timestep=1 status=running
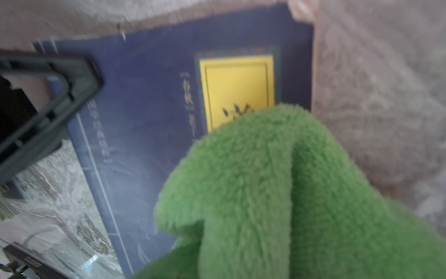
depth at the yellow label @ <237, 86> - 8 cm
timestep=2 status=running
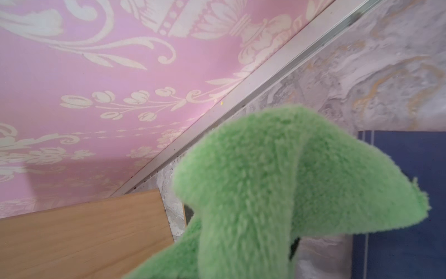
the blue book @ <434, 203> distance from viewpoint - 11 cm
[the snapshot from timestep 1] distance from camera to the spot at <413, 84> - 6 cm
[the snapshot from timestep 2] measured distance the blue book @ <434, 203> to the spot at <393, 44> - 11 cm
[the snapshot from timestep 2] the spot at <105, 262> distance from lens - 26 cm
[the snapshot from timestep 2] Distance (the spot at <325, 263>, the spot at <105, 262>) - 27 cm
